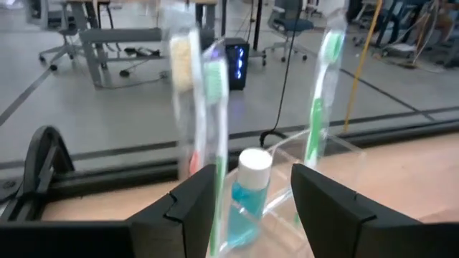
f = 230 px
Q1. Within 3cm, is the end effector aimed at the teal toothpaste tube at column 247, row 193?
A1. no

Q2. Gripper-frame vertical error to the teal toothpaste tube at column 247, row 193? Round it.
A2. Move the gripper 4cm down.

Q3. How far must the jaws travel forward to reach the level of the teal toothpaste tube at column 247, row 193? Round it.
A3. Close to 4cm.

